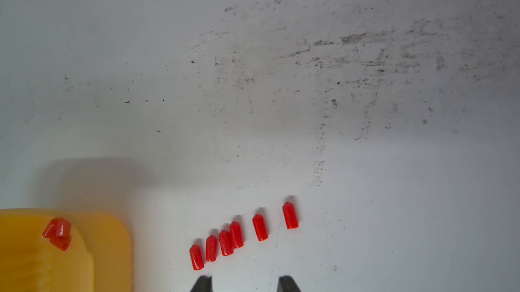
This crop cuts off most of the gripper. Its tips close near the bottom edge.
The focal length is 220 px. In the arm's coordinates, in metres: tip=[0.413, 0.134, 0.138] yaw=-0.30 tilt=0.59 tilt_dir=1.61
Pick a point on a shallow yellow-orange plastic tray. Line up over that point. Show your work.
Shallow yellow-orange plastic tray: pixel (29, 282)
Spot straight below the gripper: (268, 231)
Offset right in the image ~ -0.302 m
Offset up in the image ~ -0.073 m
Image right, in the arm's axes = (cos(yaw), sin(yaw)) = (cos(-0.30), sin(-0.30)) = (0.955, -0.296)
Image up, in the arm's axes = (-sin(yaw), cos(yaw)) = (0.296, 0.955)
Move = offset right * image right + offset up * image up = -0.302 * (0.955, -0.296) + (-0.073) * (0.296, 0.955) = (-0.310, 0.020) m
Target = tip + move = (0.413, 0.134) + (-0.310, 0.020) = (0.103, 0.154) m
Length of the move = sqrt((-0.310)**2 + 0.020**2) = 0.311 m
Lined up before moving (within 0.02 m)? 0.311 >= 0.02, so no
